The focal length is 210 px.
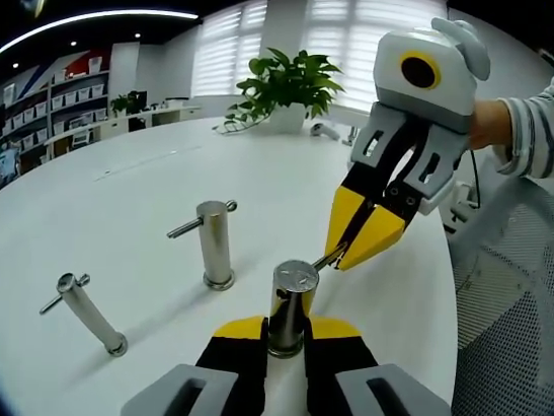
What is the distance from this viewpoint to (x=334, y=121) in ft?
7.503

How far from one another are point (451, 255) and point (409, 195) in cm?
21.1

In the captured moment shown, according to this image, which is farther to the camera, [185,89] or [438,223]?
[185,89]

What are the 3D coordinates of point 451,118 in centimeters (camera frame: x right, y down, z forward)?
(11.3, -6.2, 9.7)

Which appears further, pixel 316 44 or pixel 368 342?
pixel 316 44

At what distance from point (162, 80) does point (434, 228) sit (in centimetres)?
571.4

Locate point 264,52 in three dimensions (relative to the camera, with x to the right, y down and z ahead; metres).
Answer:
(-0.186, -2.219, 2.471)

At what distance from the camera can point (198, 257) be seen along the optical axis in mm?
179

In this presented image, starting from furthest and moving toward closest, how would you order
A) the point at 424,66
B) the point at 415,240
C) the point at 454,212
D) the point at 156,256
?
the point at 454,212
the point at 415,240
the point at 156,256
the point at 424,66

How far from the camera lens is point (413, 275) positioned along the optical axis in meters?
0.180

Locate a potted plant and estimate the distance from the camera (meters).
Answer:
[289,81], 0.694 meters

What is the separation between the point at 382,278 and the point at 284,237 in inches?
4.16

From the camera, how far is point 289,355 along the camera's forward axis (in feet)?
0.353

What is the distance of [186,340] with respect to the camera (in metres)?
0.109

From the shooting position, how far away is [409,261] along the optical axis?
199 millimetres

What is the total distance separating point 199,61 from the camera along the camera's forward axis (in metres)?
3.279

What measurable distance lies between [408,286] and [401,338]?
62 millimetres

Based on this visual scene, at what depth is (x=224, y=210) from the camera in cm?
12.8
